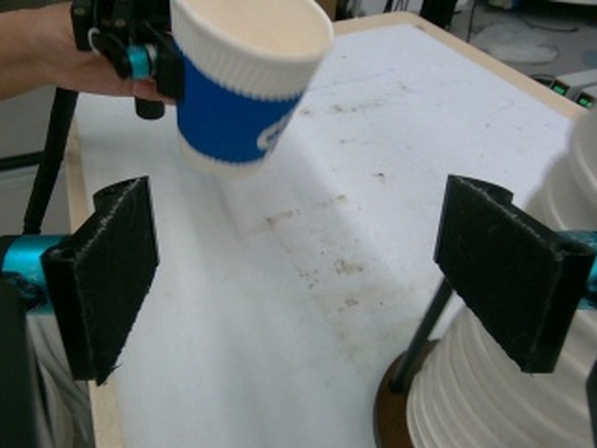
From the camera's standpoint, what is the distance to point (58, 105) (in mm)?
380

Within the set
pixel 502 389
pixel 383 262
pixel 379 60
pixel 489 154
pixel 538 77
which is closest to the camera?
pixel 502 389

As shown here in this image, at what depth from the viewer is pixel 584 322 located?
0.094 meters

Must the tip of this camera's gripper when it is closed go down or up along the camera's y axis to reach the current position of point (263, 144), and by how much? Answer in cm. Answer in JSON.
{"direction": "up", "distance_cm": 4.9}

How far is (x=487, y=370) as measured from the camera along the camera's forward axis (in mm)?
146

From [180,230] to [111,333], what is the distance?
0.832ft

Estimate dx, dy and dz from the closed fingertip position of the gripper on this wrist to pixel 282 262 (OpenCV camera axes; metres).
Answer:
(-0.012, 0.023, 0.196)

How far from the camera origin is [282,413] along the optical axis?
0.233m

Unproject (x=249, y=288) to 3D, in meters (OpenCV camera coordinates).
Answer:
(-0.036, 0.046, 0.291)

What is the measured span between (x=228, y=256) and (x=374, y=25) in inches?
19.77

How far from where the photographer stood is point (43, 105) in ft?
5.104

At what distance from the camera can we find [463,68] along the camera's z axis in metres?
0.546

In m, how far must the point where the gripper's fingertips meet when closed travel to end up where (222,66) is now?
0.103

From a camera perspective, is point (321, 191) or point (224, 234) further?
point (321, 191)

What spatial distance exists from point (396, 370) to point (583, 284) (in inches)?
6.60

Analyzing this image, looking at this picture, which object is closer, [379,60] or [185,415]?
[185,415]

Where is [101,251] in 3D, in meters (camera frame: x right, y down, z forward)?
(-0.038, 0.005, 0.075)

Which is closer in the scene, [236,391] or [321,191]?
[236,391]

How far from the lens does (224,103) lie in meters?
0.189

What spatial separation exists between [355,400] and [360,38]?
1.723 ft

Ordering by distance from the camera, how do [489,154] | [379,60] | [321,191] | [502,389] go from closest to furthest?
[502,389] → [321,191] → [489,154] → [379,60]

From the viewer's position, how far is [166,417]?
22.6 cm

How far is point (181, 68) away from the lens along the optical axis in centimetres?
18.9

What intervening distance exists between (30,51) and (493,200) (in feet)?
1.125

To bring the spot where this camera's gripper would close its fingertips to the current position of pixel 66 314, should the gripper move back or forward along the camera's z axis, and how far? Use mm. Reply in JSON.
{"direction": "back", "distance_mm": 44}

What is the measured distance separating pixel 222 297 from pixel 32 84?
0.796 ft

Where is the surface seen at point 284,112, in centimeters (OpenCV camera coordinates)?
(-0.7, -5.5, 20.1)
